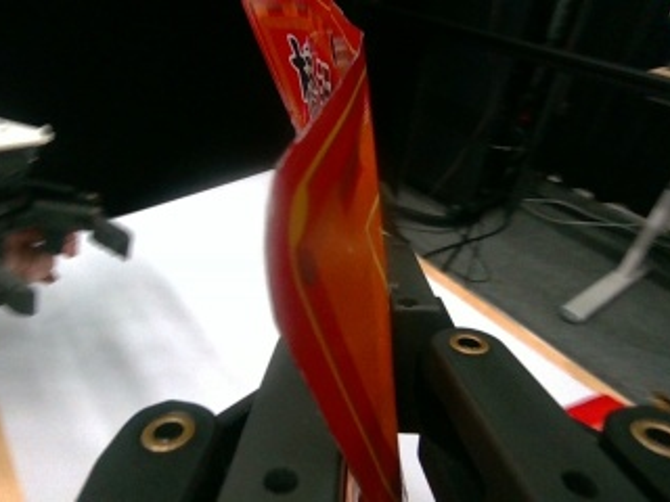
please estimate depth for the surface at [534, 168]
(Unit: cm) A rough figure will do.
170cm
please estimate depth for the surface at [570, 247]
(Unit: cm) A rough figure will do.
186cm
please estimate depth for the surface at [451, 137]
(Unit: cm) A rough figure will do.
163cm
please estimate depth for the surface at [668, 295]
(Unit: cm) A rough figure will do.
166cm
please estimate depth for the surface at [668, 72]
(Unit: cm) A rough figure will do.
115cm
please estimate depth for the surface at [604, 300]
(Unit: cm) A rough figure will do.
158cm
